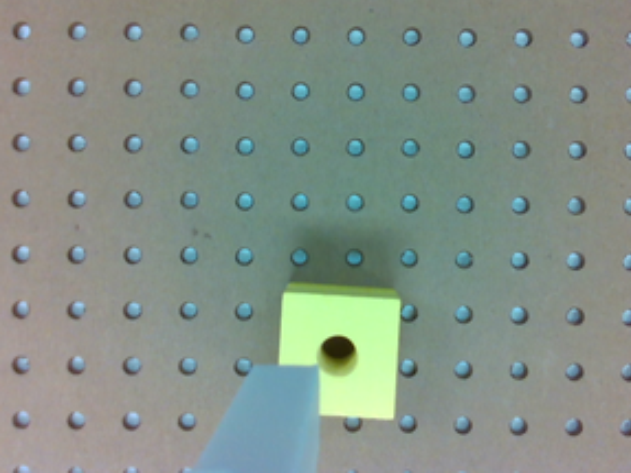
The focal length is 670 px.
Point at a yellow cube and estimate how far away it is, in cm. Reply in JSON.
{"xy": [341, 328], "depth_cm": 27.9}
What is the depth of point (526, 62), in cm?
30.9
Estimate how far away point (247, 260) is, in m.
0.311
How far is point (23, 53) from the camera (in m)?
0.307
